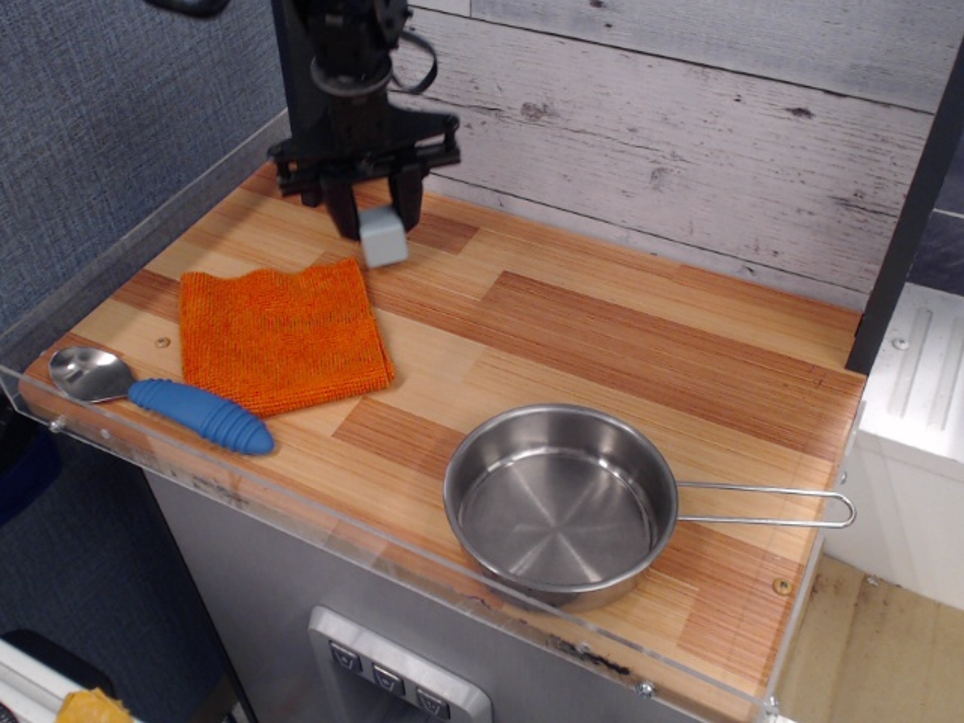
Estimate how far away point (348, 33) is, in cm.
42.3
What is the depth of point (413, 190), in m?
0.511
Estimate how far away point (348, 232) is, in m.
0.527
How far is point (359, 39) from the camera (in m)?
0.425
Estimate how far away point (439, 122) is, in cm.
49.3
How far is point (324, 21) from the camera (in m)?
0.421
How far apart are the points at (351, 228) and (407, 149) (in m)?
0.058
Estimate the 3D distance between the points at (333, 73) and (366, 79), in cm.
1.7
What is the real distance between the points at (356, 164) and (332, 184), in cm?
2.0
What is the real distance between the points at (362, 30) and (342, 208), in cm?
11.3
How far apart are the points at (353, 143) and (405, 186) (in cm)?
4.2
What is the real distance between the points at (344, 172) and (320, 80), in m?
0.063
